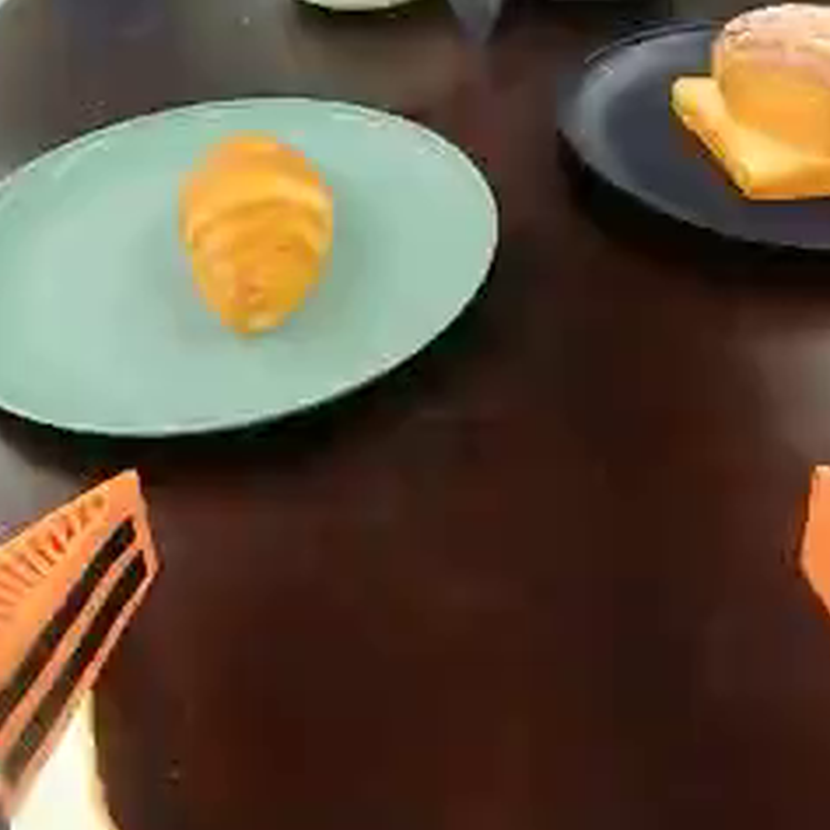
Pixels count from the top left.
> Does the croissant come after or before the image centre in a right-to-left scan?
after
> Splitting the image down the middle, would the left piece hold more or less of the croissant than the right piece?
more
